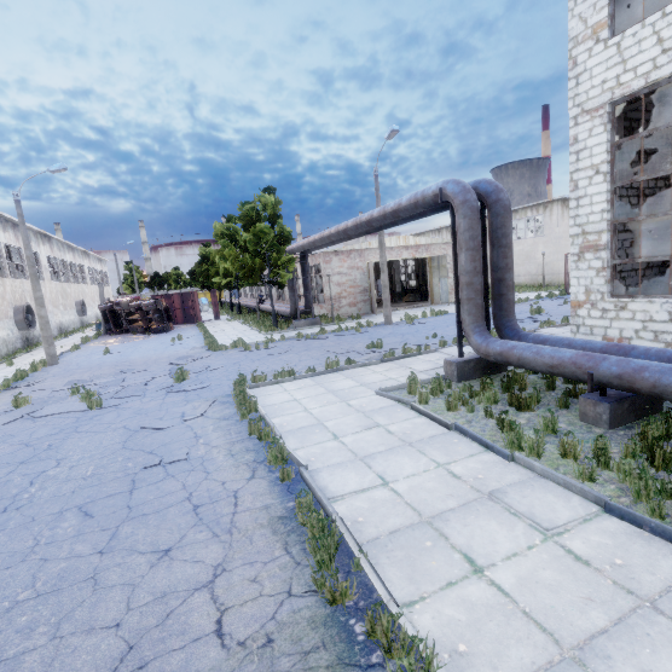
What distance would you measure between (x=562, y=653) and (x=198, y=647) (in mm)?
3118

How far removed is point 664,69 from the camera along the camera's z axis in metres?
8.85

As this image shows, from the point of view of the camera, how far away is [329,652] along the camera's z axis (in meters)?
3.34

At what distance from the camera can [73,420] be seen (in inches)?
425

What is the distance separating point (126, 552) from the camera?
4.94 meters

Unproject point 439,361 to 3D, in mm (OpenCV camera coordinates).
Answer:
(3479, 874, 12948)

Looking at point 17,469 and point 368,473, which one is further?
point 17,469

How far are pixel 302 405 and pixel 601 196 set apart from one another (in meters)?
9.94

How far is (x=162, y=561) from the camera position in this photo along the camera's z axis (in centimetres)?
471

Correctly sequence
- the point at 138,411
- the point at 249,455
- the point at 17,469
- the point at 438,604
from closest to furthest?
the point at 438,604 → the point at 249,455 → the point at 17,469 → the point at 138,411

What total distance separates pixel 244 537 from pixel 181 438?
171 inches

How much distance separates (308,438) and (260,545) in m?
3.17

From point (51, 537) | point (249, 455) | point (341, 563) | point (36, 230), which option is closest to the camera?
point (341, 563)

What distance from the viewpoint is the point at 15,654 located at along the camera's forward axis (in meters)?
3.67

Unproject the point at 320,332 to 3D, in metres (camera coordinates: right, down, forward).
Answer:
(-0.83, -0.17, 21.72)

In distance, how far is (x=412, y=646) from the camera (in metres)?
3.11

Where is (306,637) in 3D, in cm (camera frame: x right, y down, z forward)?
(-27, 273, 350)

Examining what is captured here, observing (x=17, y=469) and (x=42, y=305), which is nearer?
(x=17, y=469)

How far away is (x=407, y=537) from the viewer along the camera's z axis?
466cm

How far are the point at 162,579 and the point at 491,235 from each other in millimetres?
9771

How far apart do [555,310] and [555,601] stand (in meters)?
21.7

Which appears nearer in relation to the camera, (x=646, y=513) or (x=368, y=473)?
(x=646, y=513)

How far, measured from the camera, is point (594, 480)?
209 inches
